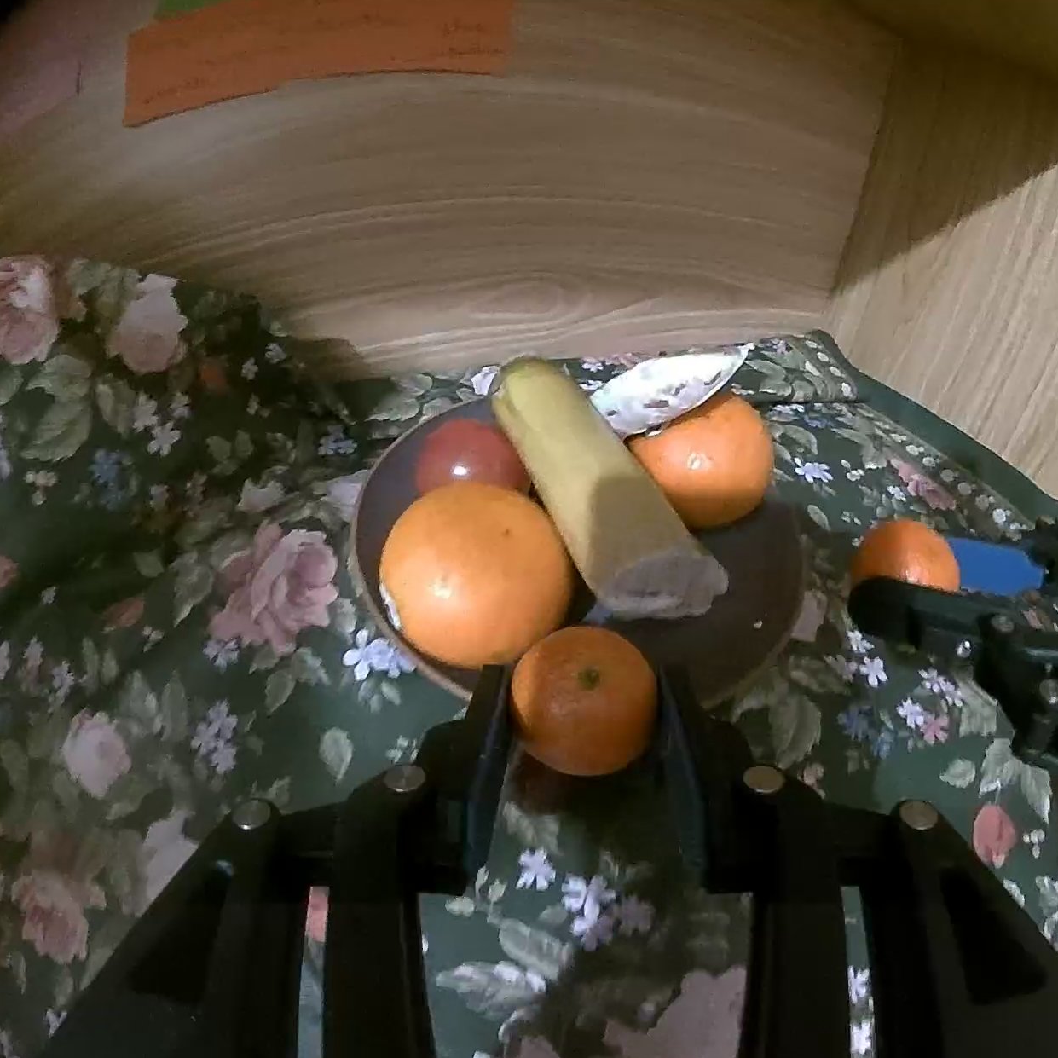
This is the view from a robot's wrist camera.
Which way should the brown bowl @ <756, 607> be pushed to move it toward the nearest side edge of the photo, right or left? right
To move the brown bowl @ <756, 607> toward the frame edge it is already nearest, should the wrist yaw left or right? left
